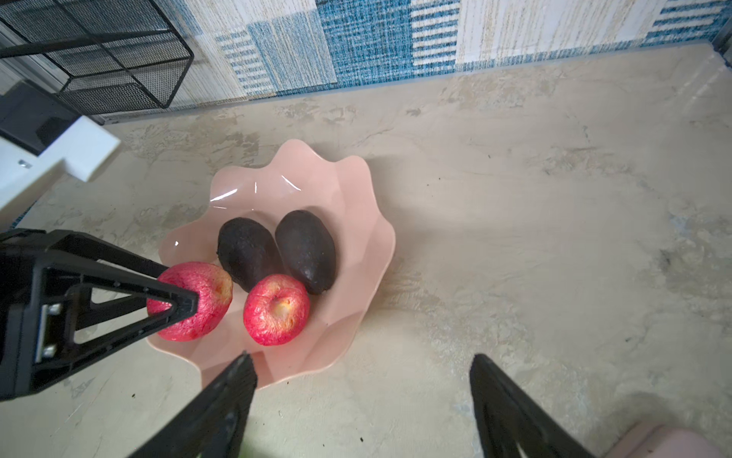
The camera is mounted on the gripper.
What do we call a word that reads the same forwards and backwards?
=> A word that reads the same in both directions is called a palindrome.
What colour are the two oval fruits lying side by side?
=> Very dark, almost black
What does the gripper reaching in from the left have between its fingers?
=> A red apple
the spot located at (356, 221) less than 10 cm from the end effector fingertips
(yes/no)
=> No
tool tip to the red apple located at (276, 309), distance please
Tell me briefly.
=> It's 14.8 cm.
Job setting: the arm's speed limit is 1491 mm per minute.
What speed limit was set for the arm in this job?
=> 1491 mm per minute
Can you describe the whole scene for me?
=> A pink bowl with a wavy rim sits on a mottled grey-beige surface, holding red apples and two dark oval fruits. A black robot gripper reaches in from the left, and another pair of dark fingertips shows at the bottom edge. Behind the surface are a blue and white patterned covering and part of a black mesh basket.
